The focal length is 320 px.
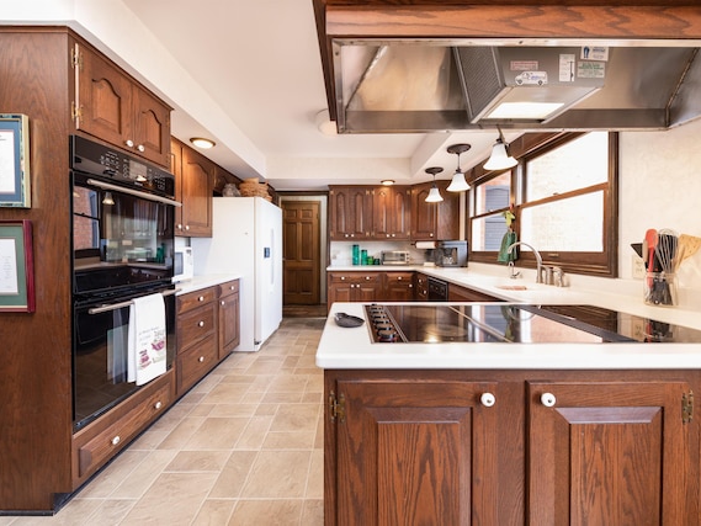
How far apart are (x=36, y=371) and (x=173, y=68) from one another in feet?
6.15

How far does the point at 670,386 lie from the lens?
2.62 feet

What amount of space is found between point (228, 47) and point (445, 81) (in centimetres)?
147

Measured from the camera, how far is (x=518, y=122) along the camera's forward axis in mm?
1316

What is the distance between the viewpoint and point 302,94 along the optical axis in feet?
8.39

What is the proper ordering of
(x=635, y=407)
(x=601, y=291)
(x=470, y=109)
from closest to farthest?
1. (x=635, y=407)
2. (x=470, y=109)
3. (x=601, y=291)

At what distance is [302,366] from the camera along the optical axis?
3.09m

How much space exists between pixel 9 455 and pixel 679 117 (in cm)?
319

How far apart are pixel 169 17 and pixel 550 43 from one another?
1886mm

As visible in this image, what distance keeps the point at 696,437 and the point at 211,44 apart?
2.72 m

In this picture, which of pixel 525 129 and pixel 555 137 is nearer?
pixel 525 129

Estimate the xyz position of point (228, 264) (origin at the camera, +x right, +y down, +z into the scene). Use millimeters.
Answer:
(-1359, 15, 3533)

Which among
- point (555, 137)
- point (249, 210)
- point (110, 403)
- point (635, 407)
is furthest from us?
point (249, 210)

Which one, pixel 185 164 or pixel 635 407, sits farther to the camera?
pixel 185 164

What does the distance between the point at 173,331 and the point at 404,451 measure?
1.78 m

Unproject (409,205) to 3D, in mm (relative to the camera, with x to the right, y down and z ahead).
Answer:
(877, -859, 4744)

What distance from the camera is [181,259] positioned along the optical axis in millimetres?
2817

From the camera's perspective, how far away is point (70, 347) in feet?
4.50

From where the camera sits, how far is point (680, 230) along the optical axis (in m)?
1.58

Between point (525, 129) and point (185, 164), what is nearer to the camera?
point (525, 129)

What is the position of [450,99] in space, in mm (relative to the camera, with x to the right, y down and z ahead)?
(409, -672, 1312)

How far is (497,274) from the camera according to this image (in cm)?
343

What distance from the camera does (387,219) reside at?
475 centimetres
